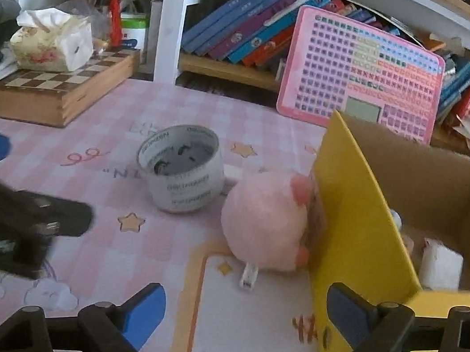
- Width across the pink plush toy, please. Roughly is fine. Reply in plain English.
- Just about 3 inches.
- Given the yellow cardboard box and the pink plush toy, return the one farther from the camera. Reply in plain English.
- The yellow cardboard box is further.
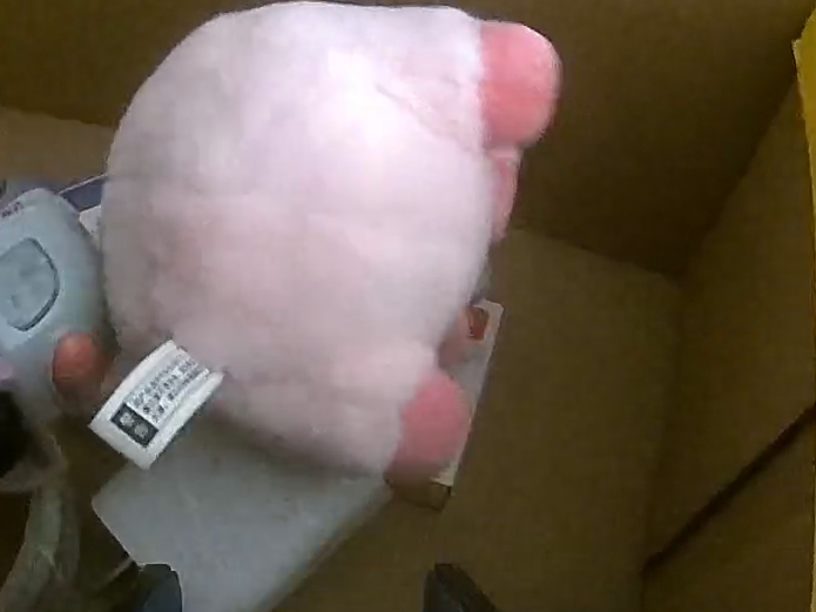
- Width across the pink plush pig, please. Roughly is fine. Reply in plain English.
- Just about 3 inches.
- Given the cardboard box at (694, 455) and the pink plush pig, return the one farther from the camera. Reply in plain English.
- The cardboard box is further.
